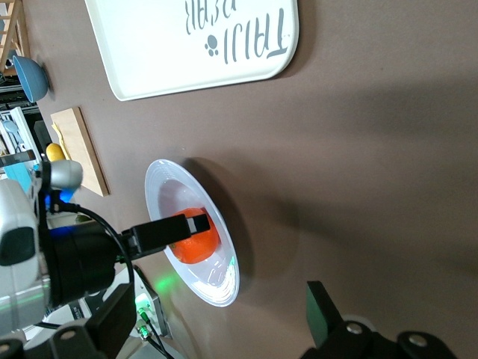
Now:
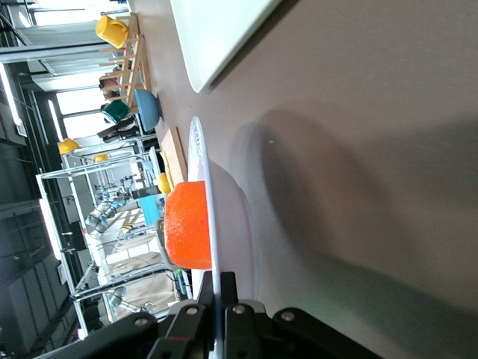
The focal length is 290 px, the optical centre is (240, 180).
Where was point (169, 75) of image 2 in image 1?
[72, 61]
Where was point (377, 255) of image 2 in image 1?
[237, 208]
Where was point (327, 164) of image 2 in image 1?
[215, 167]
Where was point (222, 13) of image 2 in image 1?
[148, 63]
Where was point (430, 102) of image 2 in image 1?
[251, 154]
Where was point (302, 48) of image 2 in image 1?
[203, 111]
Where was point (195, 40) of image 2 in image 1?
[117, 61]
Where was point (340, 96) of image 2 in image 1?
[221, 140]
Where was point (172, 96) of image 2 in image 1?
[73, 79]
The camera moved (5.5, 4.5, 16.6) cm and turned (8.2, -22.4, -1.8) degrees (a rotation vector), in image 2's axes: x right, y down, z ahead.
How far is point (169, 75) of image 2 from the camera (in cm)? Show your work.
Same point in image 1: (72, 61)
Lens distortion: small
Corrected for the turn = (72, 61) rotated by (-8.2, 22.4, 1.8) degrees = (207, 116)
Parallax in y = 116 - 75 = 41 px
Pixels from centre = 116 - 180 = -64 px
Depth = (focal length × move down - pixels from centre × move ahead) / parallax = (290 × 4.5 - (-64) × 16.6) / 41 = (1305 - (-1062.4)) / 41 = 2367.4 / 41 = 57.7 cm
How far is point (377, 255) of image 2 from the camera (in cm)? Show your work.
Same point in image 1: (237, 208)
Lens distortion: small
Corrected for the turn = (237, 208) rotated by (-8.2, 22.4, 1.8) degrees = (356, 257)
Parallax in x = 356 - 377 = -21 px
Pixels from centre = 356 - 240 = 116 px
Depth = (focal length × move right - pixels from centre × move ahead) / parallax = (290 × 5.5 - 116 × 16.6) / (-21) = (1595 - 1925.6) / (-21) = -330.6 / (-21) = 15.7 cm
